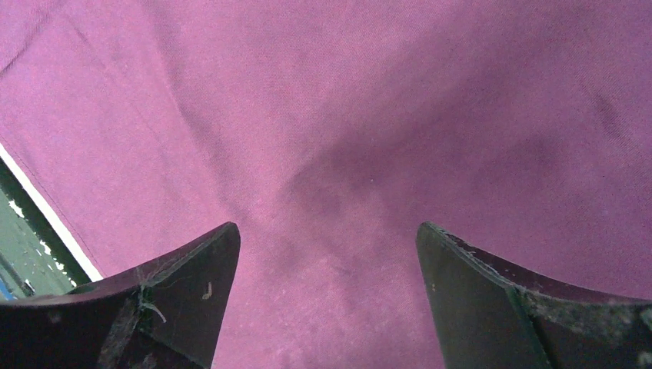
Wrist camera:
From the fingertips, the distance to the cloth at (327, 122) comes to 6.0 centimeters.
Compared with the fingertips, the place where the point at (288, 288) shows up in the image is lower.
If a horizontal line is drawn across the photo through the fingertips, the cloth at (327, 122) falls above it.
